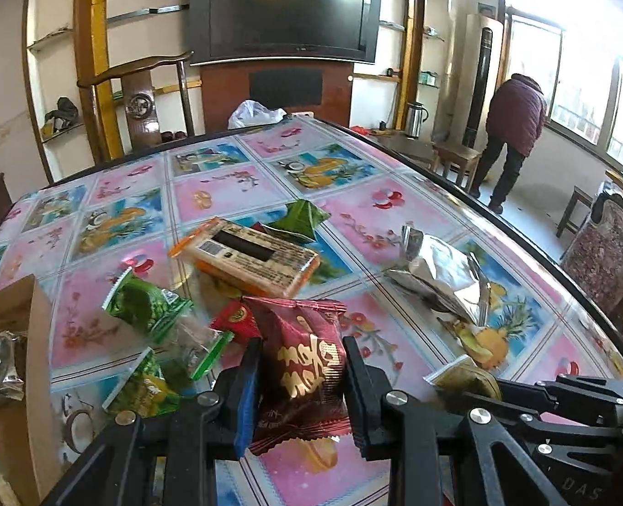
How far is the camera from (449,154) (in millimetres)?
1603

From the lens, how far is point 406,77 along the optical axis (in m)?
1.924

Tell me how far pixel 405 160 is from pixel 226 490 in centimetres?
50.1

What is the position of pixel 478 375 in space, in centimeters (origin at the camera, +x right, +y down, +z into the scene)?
(9.7, 6.9, 13.0)

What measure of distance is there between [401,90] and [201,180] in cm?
224.7

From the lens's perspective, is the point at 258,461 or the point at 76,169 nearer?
the point at 258,461

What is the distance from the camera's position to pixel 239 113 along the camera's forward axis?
1372 millimetres

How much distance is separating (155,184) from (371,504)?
1.491 feet

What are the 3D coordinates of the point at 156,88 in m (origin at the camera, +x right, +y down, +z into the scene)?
(-0.813, -0.896, 1.143)

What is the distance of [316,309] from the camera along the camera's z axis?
115mm

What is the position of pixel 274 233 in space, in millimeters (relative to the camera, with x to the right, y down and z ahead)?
(-34, -18, 257)

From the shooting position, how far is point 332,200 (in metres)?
0.342

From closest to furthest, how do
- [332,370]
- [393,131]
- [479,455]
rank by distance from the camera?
[479,455] → [332,370] → [393,131]

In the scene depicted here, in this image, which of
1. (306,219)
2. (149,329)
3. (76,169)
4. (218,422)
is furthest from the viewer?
(76,169)

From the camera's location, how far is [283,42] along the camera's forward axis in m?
1.256

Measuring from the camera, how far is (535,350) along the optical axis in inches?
7.01

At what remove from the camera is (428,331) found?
198 millimetres

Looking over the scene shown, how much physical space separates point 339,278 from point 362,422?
6.80 inches

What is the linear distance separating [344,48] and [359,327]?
187.8 cm

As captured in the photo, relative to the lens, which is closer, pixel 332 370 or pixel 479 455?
pixel 479 455

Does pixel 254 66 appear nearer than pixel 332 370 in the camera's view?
No

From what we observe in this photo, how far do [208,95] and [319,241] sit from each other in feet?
4.841

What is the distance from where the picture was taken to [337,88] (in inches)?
68.31
